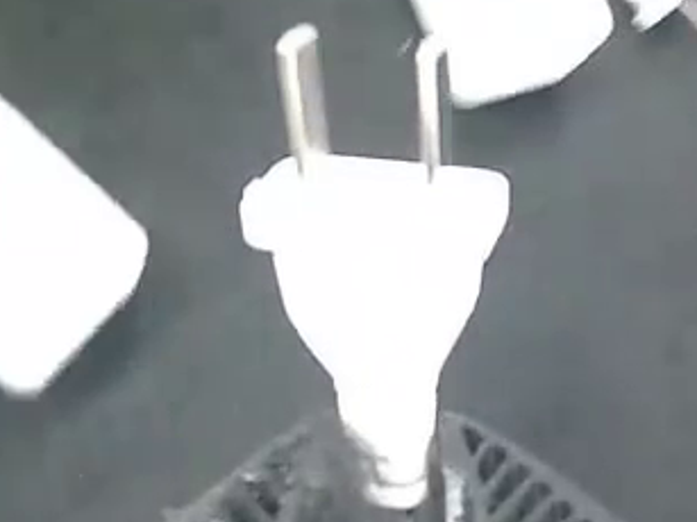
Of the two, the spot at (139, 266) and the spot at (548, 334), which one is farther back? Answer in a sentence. Of the two, the spot at (139, 266) and the spot at (548, 334), the farther is the spot at (548, 334).
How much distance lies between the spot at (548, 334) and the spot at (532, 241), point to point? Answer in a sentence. The distance from the spot at (548, 334) to the spot at (532, 241) is 2.1 centimeters.
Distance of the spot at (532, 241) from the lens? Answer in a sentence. The estimated depth of the spot at (532, 241) from the camera is 22.1 centimeters.
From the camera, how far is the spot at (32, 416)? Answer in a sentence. From the look of it, the spot at (32, 416) is 19.0 centimeters from the camera.
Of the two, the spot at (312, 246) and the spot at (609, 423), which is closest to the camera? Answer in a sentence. Measured from the camera, the closer of the spot at (312, 246) and the spot at (609, 423) is the spot at (312, 246).
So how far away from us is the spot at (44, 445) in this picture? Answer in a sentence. The spot at (44, 445) is at a depth of 19.0 centimeters.
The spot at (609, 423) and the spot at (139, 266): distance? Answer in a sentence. In the real scene, the spot at (609, 423) and the spot at (139, 266) are separated by 10.4 centimeters, point to point.
